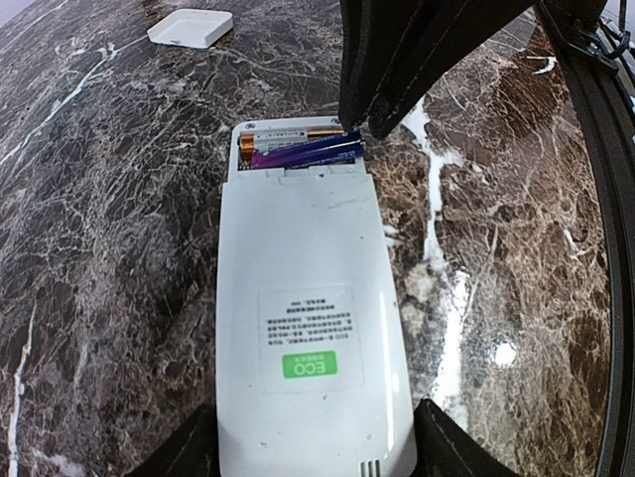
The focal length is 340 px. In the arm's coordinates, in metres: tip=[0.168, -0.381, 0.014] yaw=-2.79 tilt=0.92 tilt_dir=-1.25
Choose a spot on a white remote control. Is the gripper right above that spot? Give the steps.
White remote control: at (309, 318)
Going straight down, the gripper lands at: (317, 420)
Error right in the picture ≈ -0.002 m
Error up in the picture ≈ 0.029 m
Picture right, in the arm's axes = (cos(yaw), sin(yaw)) = (cos(-2.79), sin(-2.79)) = (-0.939, -0.344)
Picture up, in the arm's axes = (-sin(yaw), cos(yaw)) = (0.344, -0.939)
Move = error right · picture right + error up · picture up = -0.002 · (-0.939, -0.344) + 0.029 · (0.344, -0.939) = (0.012, -0.027) m
New position = tip + move = (0.168, -0.381) + (0.012, -0.027) = (0.180, -0.408) m
Distance to move = √(0.012² + (-0.027)²) = 0.030 m
Lined up (within 0.02 m)? 0.030 ≥ 0.02, so no
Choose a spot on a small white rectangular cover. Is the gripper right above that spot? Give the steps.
Small white rectangular cover: at (190, 26)
Going straight down, the gripper lands at: (317, 420)
Error right in the picture ≈ -0.081 m
Error up in the picture ≈ 0.226 m
Picture right, in the arm's axes = (cos(yaw), sin(yaw)) = (cos(-2.79), sin(-2.79)) = (-0.939, -0.344)
Picture up, in the arm's axes = (-sin(yaw), cos(yaw)) = (0.344, -0.939)
Move = error right · picture right + error up · picture up = -0.081 · (-0.939, -0.344) + 0.226 · (0.344, -0.939) = (0.154, -0.184) m
New position = tip + move = (0.168, -0.381) + (0.154, -0.184) = (0.322, -0.565) m
Distance to move = √(0.154² + (-0.184)²) = 0.240 m
Lined up (within 0.02 m)? 0.240 ≥ 0.02, so no
